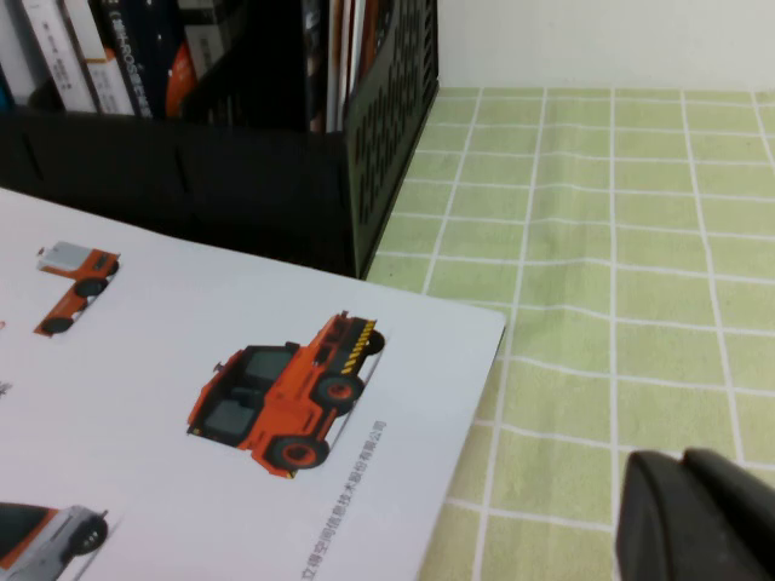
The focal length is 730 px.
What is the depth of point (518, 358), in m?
0.347
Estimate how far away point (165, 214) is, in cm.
37.9
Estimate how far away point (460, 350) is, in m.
0.320
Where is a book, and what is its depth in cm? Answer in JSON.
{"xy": [95, 42], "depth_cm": 36.5}
